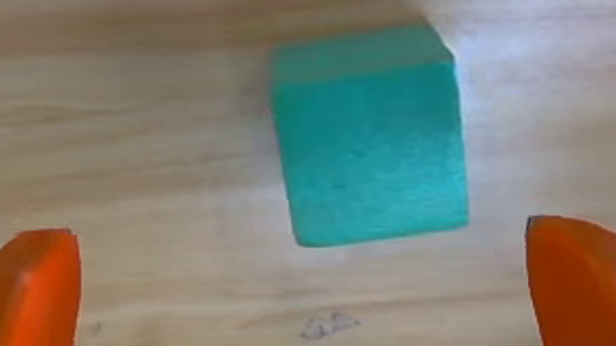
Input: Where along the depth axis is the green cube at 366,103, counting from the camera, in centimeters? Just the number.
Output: 18.2
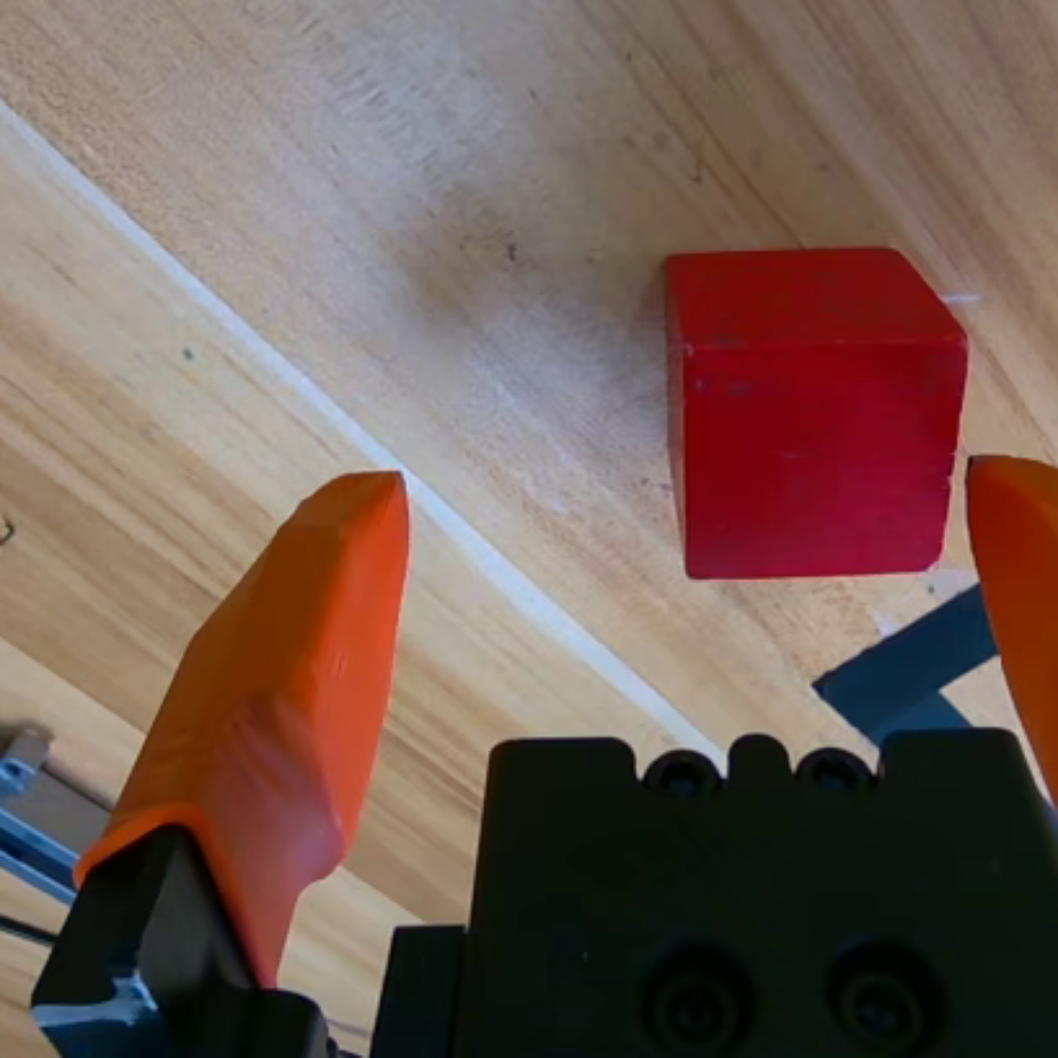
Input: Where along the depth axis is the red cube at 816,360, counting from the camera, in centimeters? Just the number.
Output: 14.0
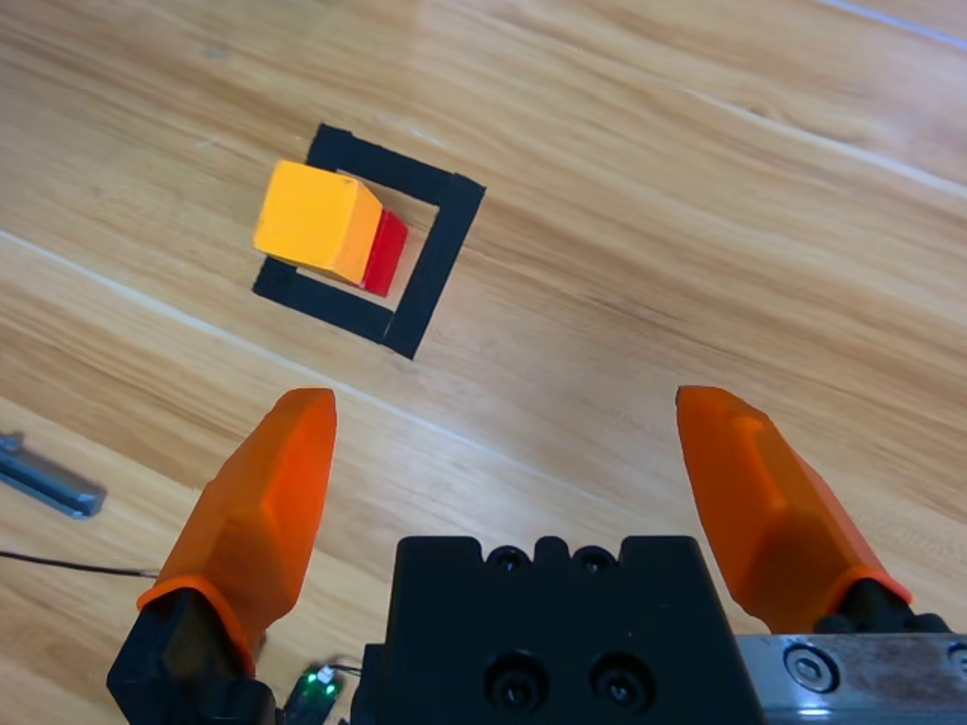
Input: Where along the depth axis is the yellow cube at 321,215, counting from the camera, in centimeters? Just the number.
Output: 24.9
